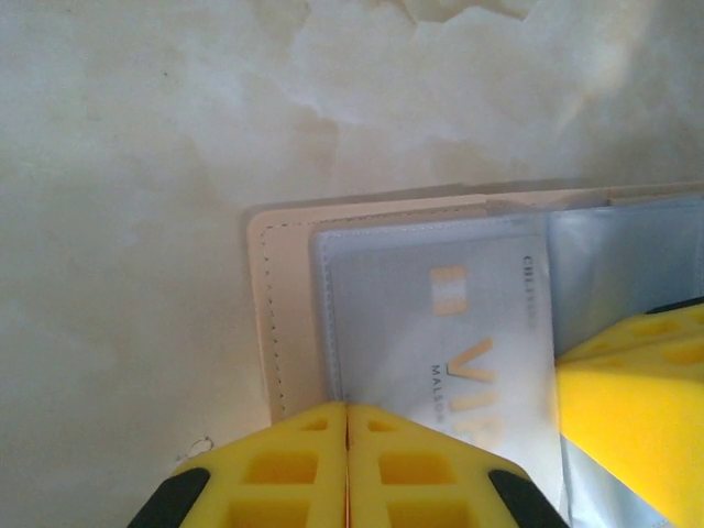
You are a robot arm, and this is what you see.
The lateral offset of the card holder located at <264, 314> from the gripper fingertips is 2 cm left.
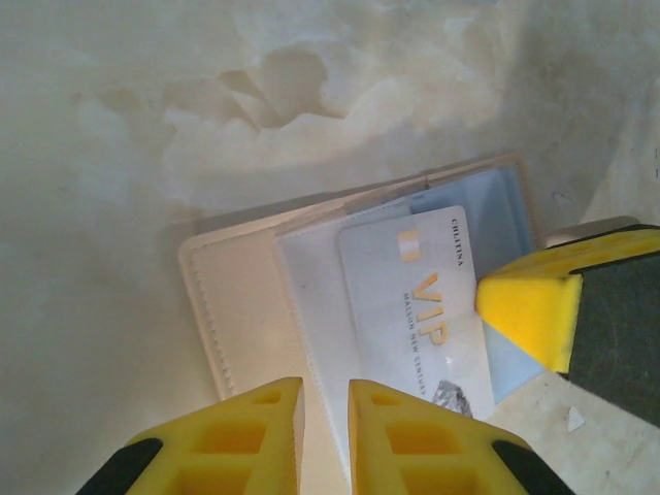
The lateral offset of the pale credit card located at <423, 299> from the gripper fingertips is 4 cm right.
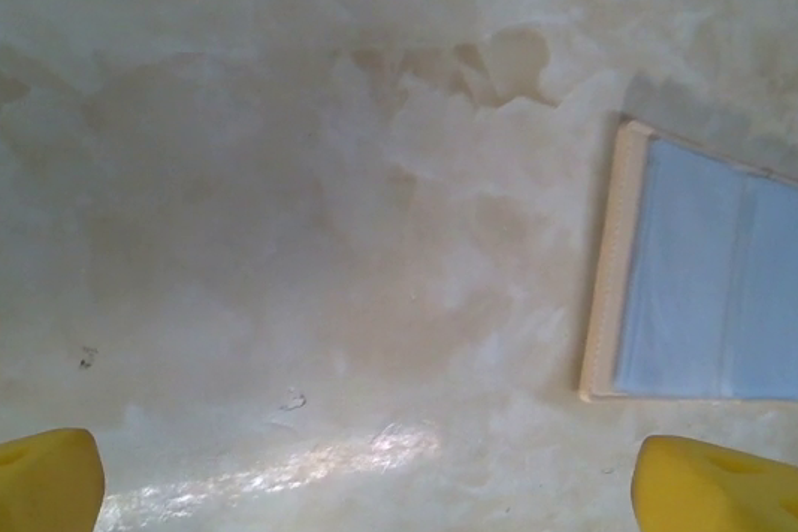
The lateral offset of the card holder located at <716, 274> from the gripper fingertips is 14 cm right.
